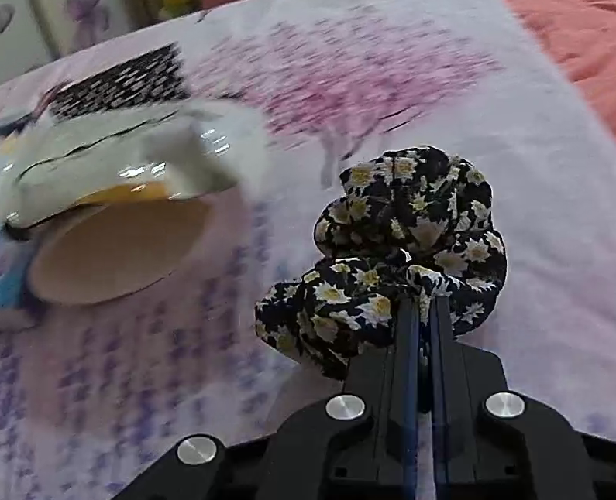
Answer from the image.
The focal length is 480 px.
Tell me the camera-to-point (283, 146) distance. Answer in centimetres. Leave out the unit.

25.3

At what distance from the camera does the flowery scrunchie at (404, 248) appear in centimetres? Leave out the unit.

14.4

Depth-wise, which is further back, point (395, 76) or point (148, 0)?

point (148, 0)

